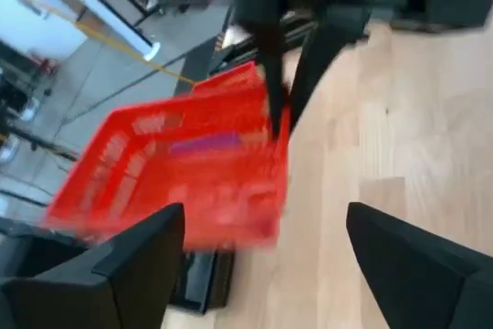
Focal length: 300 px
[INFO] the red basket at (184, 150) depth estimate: 281 mm.
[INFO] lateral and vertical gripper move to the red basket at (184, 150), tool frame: Left 62 mm, down 26 mm.
